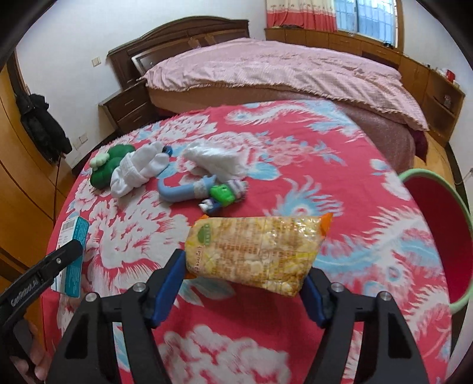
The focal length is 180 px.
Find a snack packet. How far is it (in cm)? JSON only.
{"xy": [254, 251], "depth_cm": 9.7}
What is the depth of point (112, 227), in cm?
18.5
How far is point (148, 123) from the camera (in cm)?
144.7
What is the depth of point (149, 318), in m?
0.06
